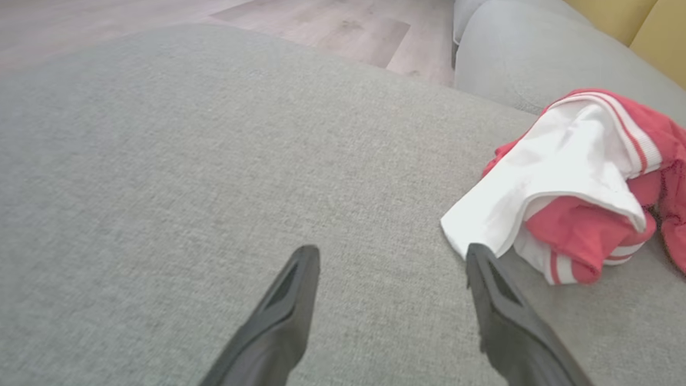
**How far does point column 316, row 184 lie from the point of view of this shot? Round it. Answer in a sentence.**
The depth of point column 316, row 184 is 22 centimetres.

**please estimate depth for point column 422, row 55
Round it. Answer in a sentence.**
The camera's distance to point column 422, row 55 comes out to 177 centimetres.

**Which has more distance from the camera: the white sleeve @ column 560, row 170 or point column 326, row 207? Answer in a sentence.**
For point column 326, row 207 versus the white sleeve @ column 560, row 170, the deeper object is point column 326, row 207.

**Point column 427, row 233 — depth? Round it. Answer in a sentence.**
Point column 427, row 233 is at a depth of 20 centimetres.

